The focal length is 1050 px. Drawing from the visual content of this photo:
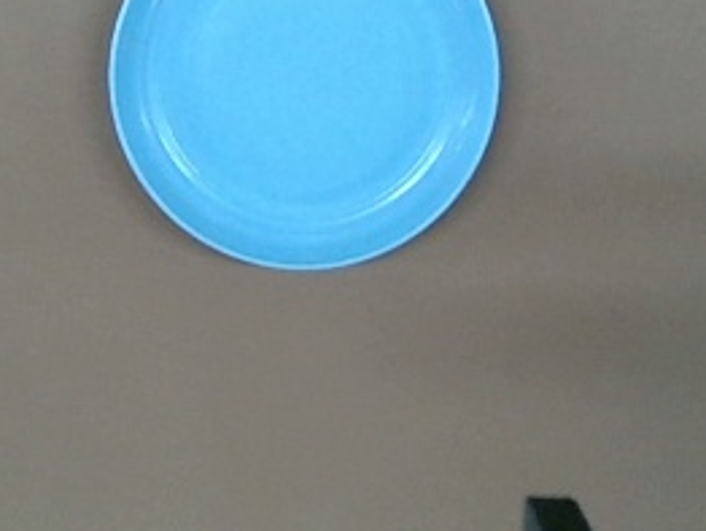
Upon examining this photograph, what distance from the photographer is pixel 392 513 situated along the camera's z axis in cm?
62.0

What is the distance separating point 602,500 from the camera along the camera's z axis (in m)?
0.622

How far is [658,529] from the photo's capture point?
0.629 meters

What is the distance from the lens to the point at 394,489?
0.616 meters

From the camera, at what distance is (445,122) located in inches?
21.49

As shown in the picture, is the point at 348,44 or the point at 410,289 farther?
the point at 410,289

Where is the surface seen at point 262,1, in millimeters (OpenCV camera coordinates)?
(-47, -137, 528)

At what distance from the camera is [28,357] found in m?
0.583

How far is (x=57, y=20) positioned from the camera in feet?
1.738

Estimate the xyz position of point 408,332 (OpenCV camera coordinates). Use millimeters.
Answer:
(30, 36, 588)

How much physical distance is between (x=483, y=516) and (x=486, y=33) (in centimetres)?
27.7

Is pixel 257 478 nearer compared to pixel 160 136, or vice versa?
pixel 160 136

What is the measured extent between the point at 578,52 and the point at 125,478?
0.346 metres

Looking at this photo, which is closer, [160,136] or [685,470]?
[160,136]

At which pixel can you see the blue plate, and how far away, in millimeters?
[308,76], 541 millimeters

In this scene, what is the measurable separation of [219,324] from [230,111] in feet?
0.394

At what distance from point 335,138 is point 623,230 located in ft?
0.541

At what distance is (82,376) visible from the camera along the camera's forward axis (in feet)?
1.929
